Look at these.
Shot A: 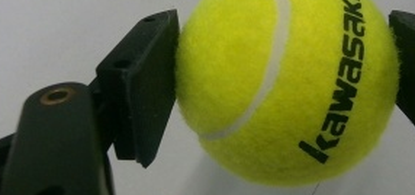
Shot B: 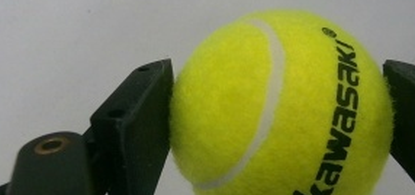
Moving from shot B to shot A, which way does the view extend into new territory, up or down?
Down

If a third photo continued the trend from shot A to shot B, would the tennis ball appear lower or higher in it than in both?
Lower

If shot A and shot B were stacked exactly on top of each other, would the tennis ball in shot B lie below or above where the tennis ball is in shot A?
Below

